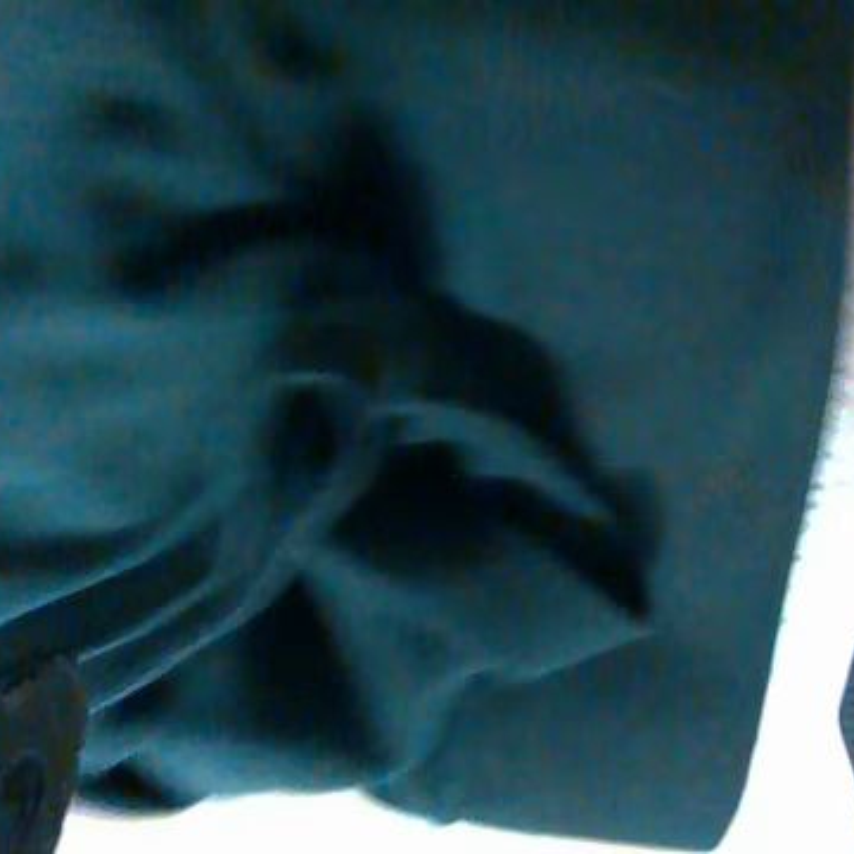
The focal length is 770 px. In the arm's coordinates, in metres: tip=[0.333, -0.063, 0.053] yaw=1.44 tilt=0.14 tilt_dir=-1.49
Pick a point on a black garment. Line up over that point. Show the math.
Black garment: pixel (271, 333)
Spot straight below the gripper: (501, 464)
Offset right in the picture ≈ -0.043 m
Offset up in the picture ≈ 0.025 m
Picture right, in the arm's axes = (cos(yaw), sin(yaw)) = (cos(1.44), sin(1.44)) = (0.130, 0.991)
Picture up, in the arm's axes = (-sin(yaw), cos(yaw)) = (-0.991, 0.130)
Move = offset right · picture right + offset up · picture up = -0.043 · (0.130, 0.991) + 0.025 · (-0.991, 0.130) = (-0.030, -0.039) m
Goal = tip + move = (0.333, -0.063) + (-0.030, -0.039) = (0.303, -0.102) m
Distance to move = √((-0.030)² + (-0.039)²) = 0.049 m
Lined up before the move (within 0.02 m)? 0.049 ≥ 0.02, so no
